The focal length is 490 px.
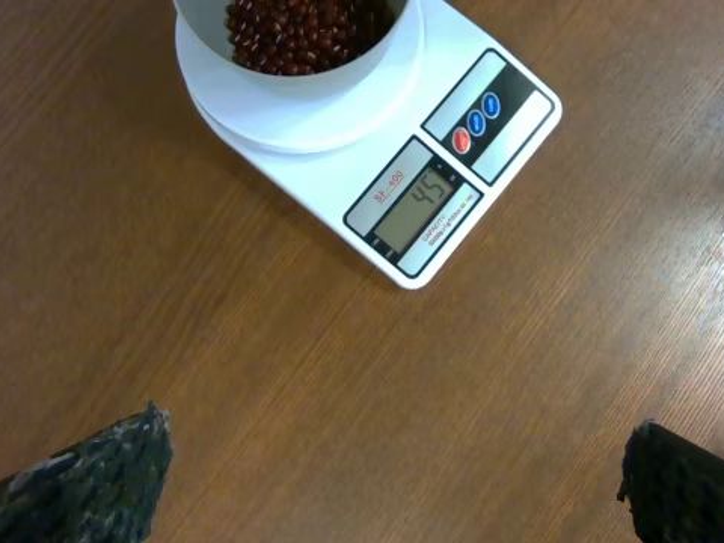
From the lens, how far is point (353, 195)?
11.33 inches

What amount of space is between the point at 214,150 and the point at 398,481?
235mm

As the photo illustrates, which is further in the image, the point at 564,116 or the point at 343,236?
the point at 564,116

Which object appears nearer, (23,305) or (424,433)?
(424,433)

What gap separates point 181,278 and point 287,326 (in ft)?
0.237

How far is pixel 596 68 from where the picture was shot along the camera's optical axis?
0.310 meters

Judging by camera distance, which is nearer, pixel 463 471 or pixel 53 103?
pixel 463 471

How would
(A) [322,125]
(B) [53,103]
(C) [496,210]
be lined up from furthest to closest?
(B) [53,103] > (C) [496,210] > (A) [322,125]

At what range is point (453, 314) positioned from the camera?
0.297 metres

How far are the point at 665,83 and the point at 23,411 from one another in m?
0.454

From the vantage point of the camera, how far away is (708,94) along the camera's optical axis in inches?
11.95

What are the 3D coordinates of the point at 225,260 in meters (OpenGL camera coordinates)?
(-0.084, 0.007, -0.312)

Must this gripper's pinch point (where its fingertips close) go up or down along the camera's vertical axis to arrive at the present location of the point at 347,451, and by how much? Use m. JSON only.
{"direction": "down", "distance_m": 0.073}

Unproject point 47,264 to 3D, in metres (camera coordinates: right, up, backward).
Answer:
(-0.194, 0.004, -0.319)

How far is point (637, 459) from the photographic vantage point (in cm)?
9.1

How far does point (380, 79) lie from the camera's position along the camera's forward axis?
0.278 m

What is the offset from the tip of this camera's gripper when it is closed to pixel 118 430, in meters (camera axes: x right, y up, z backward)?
(-0.049, 0.007, 0.008)

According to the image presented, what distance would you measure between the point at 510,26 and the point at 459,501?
30.4cm

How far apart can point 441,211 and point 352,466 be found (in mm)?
160

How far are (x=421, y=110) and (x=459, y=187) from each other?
0.051 metres

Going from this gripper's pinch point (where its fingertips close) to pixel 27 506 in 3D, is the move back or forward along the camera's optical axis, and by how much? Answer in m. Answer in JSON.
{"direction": "back", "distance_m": 0.030}

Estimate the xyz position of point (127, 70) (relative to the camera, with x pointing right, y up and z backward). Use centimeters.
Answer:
(-15.3, 13.2, -33.3)

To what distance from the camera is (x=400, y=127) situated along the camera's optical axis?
0.291 metres

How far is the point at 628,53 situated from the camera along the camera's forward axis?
31.0cm

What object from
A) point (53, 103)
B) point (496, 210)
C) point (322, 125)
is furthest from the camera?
point (53, 103)

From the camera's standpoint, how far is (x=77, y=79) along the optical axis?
334 millimetres

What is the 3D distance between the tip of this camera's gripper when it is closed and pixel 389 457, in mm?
210
